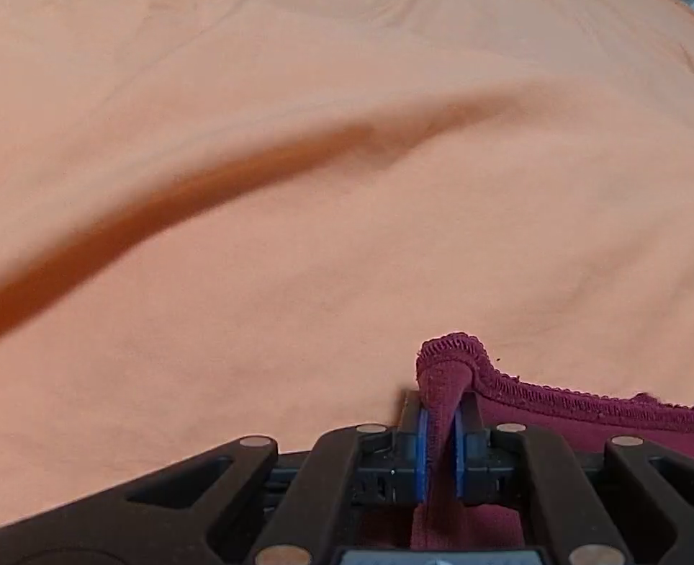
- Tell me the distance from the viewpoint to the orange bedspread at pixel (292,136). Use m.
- 0.228 m
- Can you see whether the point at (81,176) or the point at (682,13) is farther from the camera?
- The point at (682,13)
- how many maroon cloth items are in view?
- Just one
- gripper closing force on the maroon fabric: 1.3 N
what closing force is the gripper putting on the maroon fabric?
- The gripper is closing on it with 1.3 N.
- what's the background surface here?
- It's a peach-orange cloth with some folds and wrinkles in it.
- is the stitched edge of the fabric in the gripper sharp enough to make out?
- Yes, the stitching along the edge is clearly visible.
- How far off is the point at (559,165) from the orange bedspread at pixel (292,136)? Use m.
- 0.153 m
